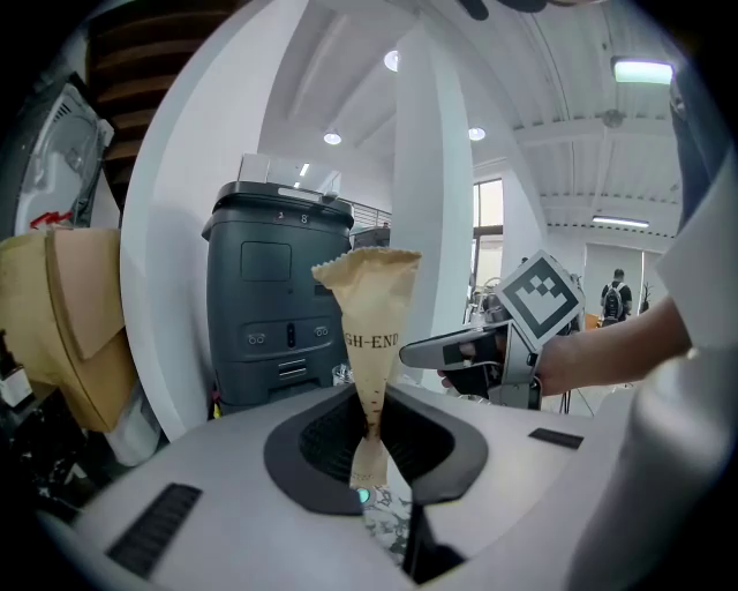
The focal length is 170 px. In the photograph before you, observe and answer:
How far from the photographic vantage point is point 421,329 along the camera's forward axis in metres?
0.532

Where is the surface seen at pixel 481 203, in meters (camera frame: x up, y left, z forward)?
(3.082, -3.714, 4.773)

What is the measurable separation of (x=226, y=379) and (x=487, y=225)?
6.560 m

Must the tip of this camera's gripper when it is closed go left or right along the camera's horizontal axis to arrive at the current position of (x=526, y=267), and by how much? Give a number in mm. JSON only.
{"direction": "right", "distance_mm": 128}

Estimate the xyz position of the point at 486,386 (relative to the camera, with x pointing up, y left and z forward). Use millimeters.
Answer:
(-108, -142, 174)

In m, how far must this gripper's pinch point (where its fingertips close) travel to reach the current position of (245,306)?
0.532

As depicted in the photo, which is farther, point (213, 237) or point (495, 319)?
point (213, 237)

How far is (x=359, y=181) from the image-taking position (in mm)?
5059

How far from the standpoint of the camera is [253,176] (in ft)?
4.123

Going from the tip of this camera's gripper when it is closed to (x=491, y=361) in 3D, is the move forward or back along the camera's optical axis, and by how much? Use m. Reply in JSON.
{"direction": "forward", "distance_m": 0.037}

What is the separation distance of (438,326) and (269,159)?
2051mm

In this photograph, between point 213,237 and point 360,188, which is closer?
point 213,237

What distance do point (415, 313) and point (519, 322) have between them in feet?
1.441

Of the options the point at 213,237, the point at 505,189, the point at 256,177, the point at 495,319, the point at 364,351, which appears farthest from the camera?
the point at 505,189

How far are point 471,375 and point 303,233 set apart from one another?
58.6 cm

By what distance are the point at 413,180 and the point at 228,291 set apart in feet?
2.289

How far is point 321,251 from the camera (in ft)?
1.955

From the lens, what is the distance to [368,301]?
7.5 cm

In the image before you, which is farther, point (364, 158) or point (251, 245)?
point (364, 158)

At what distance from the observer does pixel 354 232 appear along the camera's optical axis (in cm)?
108.2

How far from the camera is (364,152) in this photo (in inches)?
192.11

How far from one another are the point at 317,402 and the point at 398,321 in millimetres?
54

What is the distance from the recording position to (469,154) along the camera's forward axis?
50.2cm

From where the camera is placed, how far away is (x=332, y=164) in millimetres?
4539

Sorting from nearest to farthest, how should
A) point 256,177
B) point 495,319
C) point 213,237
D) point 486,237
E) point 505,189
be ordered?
point 495,319
point 213,237
point 256,177
point 505,189
point 486,237

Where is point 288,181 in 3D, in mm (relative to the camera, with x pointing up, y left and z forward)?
(3529, 2457, 4494)

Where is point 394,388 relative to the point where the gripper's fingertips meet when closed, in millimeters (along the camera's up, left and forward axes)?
(2, -6, -20)
